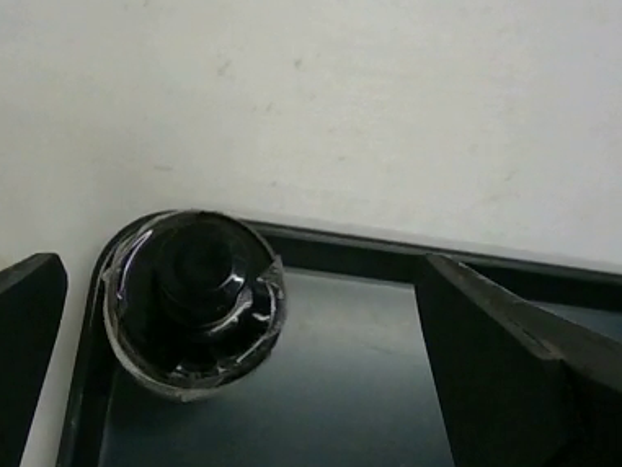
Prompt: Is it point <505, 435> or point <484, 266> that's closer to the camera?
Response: point <505, 435>

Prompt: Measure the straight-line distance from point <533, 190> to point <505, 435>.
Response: 29.0 centimetres

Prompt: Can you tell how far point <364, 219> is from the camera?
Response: 34.0 centimetres

